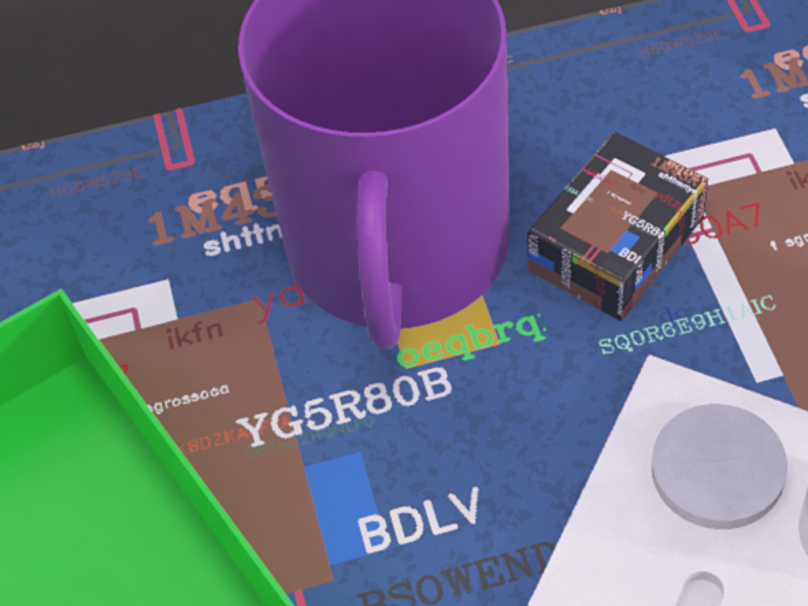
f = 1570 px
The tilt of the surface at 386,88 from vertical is 1°.
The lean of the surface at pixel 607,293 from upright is 0°.
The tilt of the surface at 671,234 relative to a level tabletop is 89°.
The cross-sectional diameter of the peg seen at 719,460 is 49 millimeters.
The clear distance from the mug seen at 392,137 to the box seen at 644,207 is 10 millimeters.
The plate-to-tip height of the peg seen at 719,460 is 7 millimeters.
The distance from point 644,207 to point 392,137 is 132 millimeters.
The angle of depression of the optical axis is 54°.
